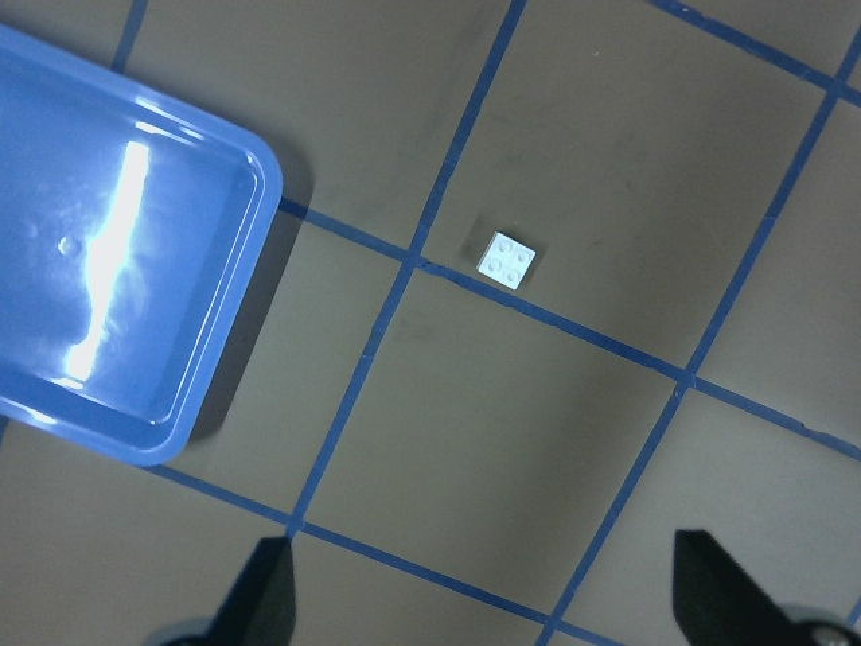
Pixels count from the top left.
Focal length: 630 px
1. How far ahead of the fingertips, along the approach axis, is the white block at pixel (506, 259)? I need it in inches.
12.0
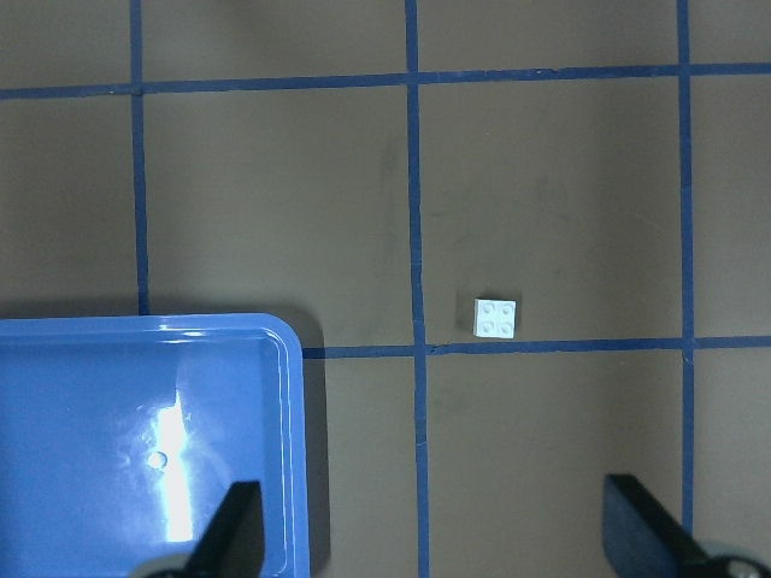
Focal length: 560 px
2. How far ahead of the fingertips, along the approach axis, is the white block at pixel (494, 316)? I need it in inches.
12.5
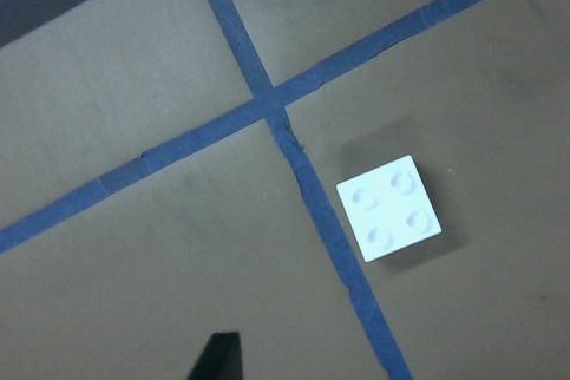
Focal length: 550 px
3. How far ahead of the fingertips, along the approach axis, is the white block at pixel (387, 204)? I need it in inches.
2.2
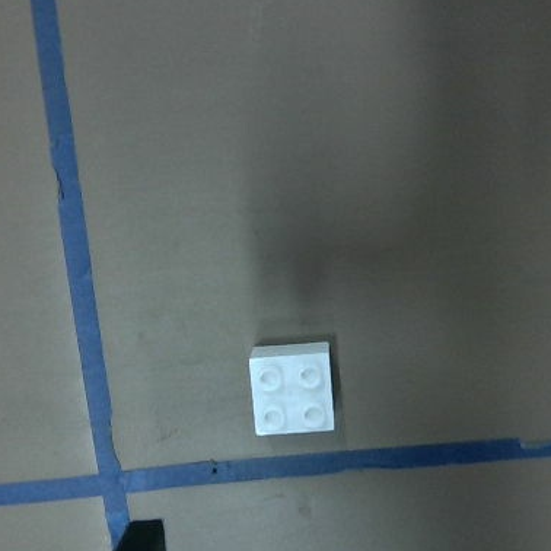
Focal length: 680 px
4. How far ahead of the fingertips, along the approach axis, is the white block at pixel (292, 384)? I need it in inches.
4.3
